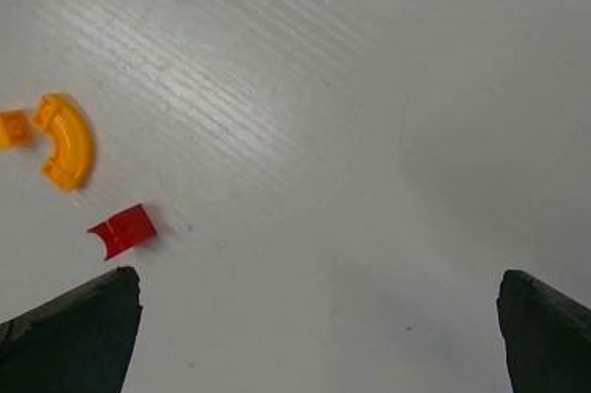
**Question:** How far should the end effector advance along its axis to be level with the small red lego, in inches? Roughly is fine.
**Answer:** About 3 in

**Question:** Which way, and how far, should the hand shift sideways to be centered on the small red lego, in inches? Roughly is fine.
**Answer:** Left by 3 in

